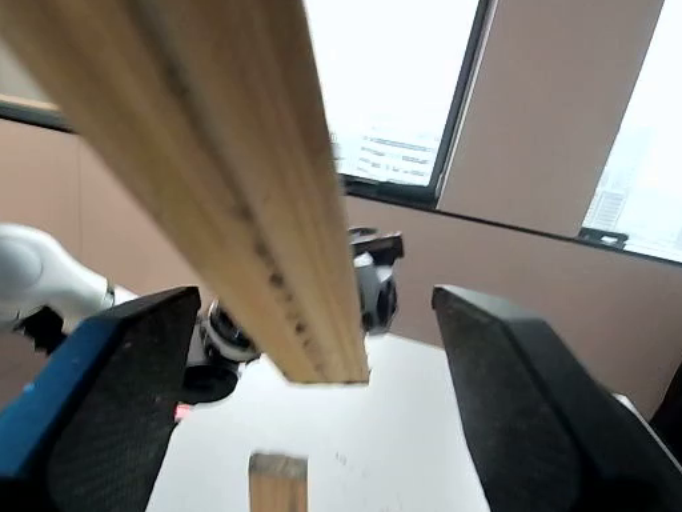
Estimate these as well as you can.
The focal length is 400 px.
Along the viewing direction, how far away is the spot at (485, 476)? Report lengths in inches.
3.1 in
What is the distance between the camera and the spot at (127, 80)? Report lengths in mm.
66 mm
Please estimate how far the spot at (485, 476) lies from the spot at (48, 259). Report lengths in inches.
14.5 in
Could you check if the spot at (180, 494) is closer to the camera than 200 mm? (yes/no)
no
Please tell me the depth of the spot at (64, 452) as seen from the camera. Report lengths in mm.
53 mm
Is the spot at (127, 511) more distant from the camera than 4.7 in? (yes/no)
no
